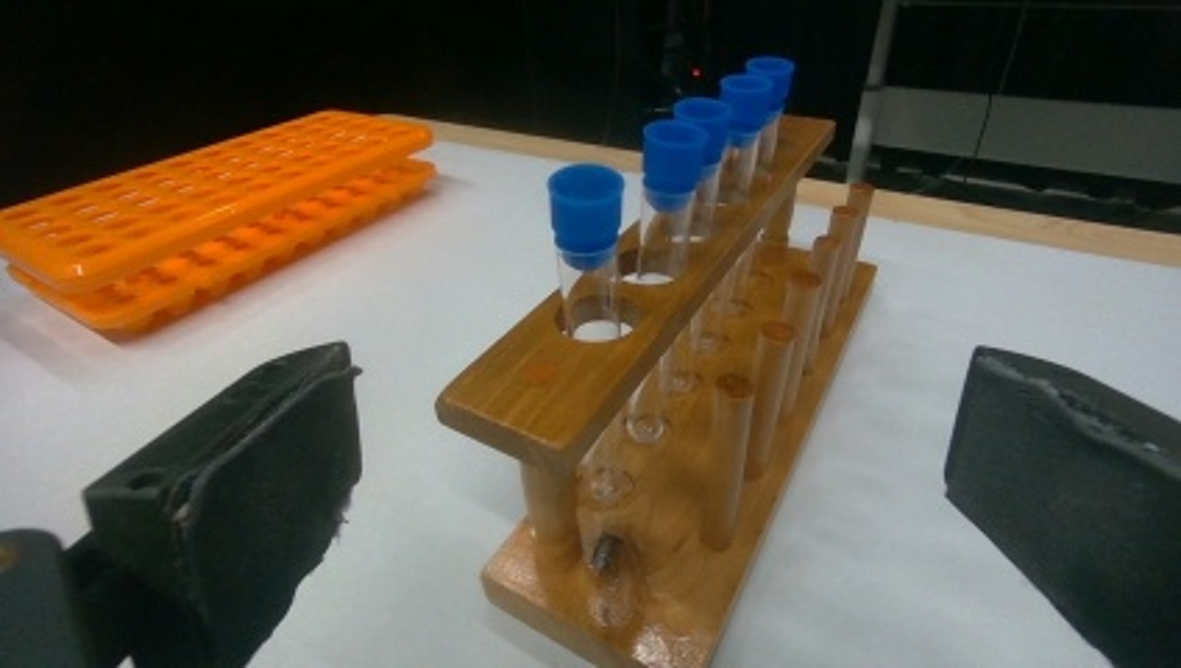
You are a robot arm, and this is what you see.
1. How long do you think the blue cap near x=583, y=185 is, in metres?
0.020 m
